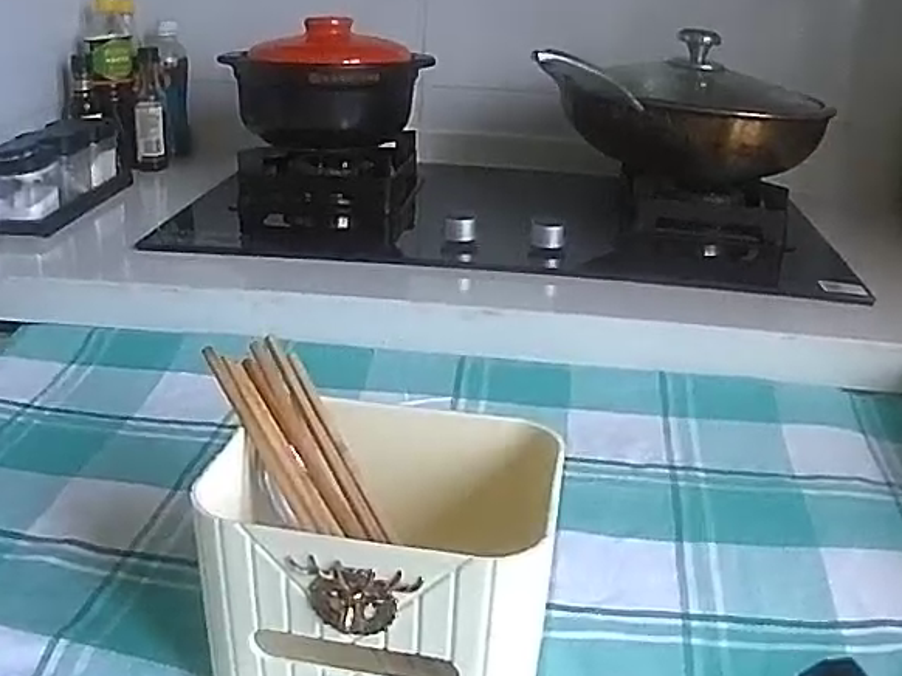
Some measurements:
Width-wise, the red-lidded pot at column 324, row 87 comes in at twenty centimetres.
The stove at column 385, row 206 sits one hundred five centimetres from the camera.
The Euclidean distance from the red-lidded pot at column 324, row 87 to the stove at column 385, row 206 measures fifteen centimetres.
